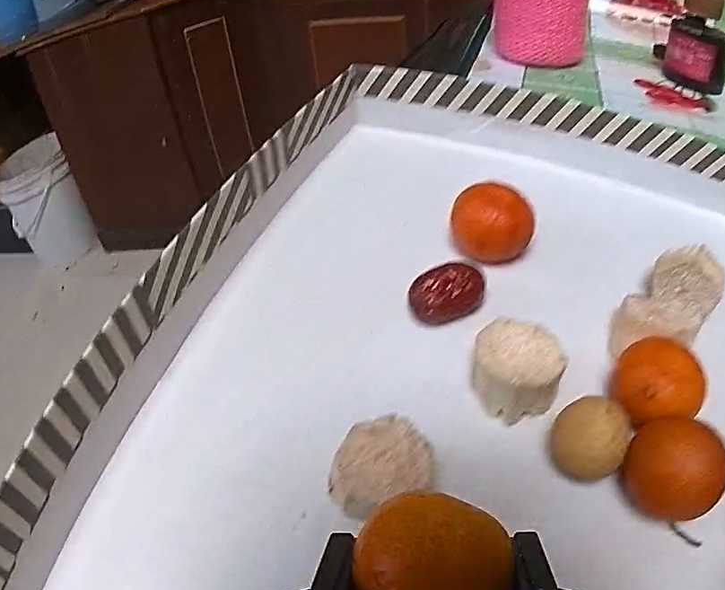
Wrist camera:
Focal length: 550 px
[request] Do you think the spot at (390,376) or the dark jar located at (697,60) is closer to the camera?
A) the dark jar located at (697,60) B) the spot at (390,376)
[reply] B
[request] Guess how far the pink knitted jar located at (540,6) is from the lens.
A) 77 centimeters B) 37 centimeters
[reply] B
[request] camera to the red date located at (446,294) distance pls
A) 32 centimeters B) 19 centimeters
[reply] B
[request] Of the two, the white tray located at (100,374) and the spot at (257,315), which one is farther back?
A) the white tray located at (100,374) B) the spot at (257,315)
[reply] B
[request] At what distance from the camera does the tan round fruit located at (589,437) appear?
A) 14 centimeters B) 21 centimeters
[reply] A
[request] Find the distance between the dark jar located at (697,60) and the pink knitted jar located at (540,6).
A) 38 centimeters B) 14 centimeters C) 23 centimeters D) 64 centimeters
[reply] B
